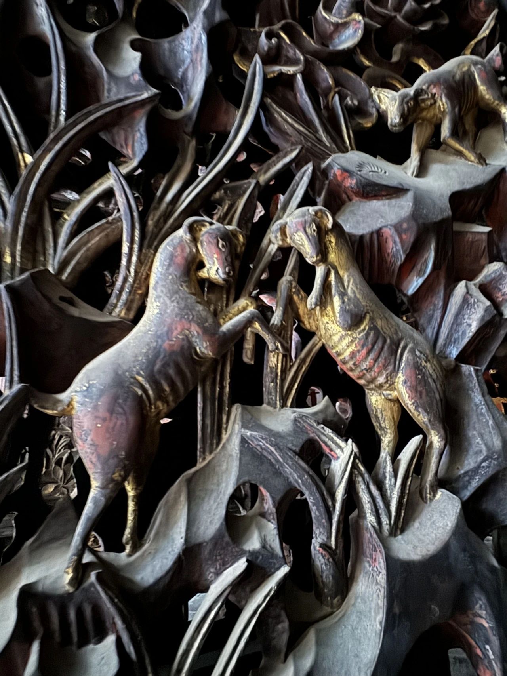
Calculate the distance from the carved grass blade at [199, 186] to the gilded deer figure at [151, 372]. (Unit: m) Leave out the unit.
0.10
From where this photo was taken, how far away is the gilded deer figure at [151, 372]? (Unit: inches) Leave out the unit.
12
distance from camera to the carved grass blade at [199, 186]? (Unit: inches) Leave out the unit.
15
